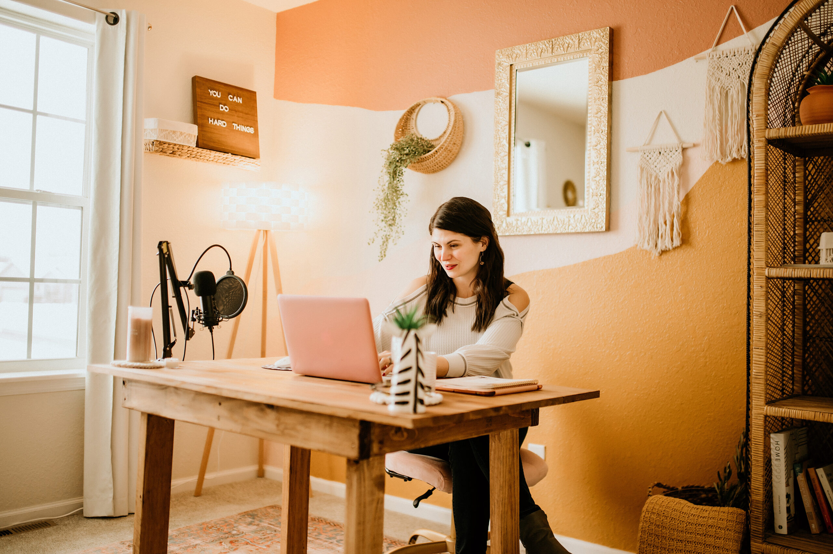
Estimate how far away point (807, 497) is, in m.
1.828
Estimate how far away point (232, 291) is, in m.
2.137
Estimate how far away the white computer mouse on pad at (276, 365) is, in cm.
194.4
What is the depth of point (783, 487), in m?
1.810
